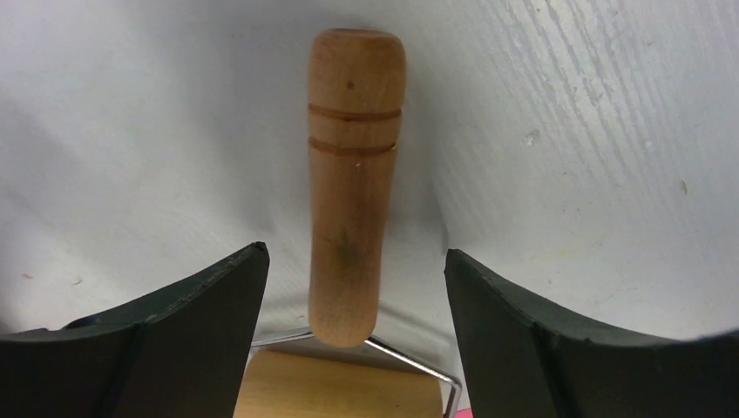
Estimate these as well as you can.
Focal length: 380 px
Does the wooden rolling pin at pixel (357, 57) lie closer than 20 cm to the tips of the claw? (Y/N)

Y

